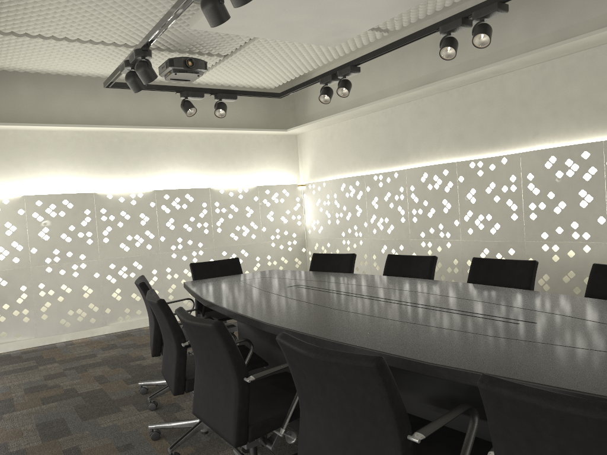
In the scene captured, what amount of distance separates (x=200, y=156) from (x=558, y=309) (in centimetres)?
446

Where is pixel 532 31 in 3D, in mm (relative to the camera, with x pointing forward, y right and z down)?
(3755, 1632, -1404)

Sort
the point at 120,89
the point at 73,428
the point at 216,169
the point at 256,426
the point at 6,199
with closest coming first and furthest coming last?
the point at 256,426 < the point at 73,428 < the point at 6,199 < the point at 120,89 < the point at 216,169

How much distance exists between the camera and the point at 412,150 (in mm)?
4846

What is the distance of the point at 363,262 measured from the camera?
5472 millimetres

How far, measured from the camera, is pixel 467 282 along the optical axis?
10.1 ft

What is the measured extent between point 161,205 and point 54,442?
302cm

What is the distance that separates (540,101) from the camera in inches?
147

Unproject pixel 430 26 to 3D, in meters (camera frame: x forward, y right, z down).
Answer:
(2.99, 0.72, -1.14)

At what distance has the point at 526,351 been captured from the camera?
1533 mm

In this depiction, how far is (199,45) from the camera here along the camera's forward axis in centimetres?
428

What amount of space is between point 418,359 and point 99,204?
4.30 meters

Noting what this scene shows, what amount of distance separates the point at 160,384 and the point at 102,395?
1.32 ft

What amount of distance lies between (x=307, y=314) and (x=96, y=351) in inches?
119

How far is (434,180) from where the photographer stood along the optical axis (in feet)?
14.9

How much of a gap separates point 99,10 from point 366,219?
3.08m

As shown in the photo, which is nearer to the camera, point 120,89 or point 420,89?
point 420,89

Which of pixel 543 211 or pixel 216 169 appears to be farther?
pixel 216 169

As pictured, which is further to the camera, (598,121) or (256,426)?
(598,121)

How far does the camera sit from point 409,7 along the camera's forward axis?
283 cm

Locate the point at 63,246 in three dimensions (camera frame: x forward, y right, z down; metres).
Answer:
(4.93, -2.25, 0.18)

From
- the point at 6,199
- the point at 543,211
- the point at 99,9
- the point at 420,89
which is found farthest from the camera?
the point at 6,199

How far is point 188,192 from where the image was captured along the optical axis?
5.56 meters
